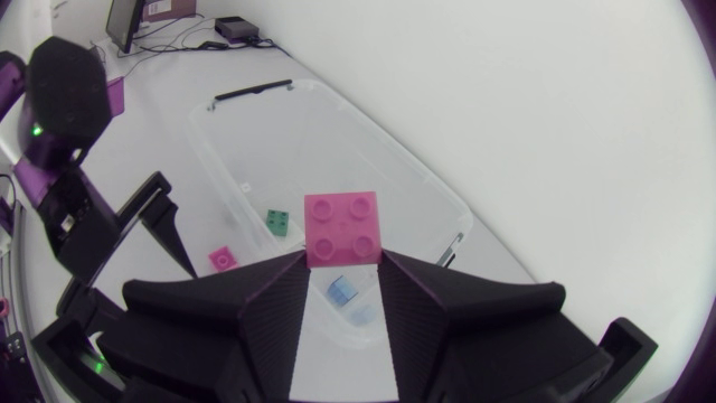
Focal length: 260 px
Taking depth into account, what's the distance between the point at [157, 246] and the container located at [335, 133]? About 12.0 in
In this image, is the container located at [335, 133] over 5.5 in away from the camera? True or false? True
Along the camera's optical axis, how much farther is the point at [462, 144] than the point at [247, 102]? About 8.6 in
Quick one: depth of the point at [470, 106]? About 17.6 in
I need to know which is nearer the camera, the point at [139, 106] or the point at [157, 246]. The point at [157, 246]
What's the depth to the point at [360, 28]? About 21.6 in
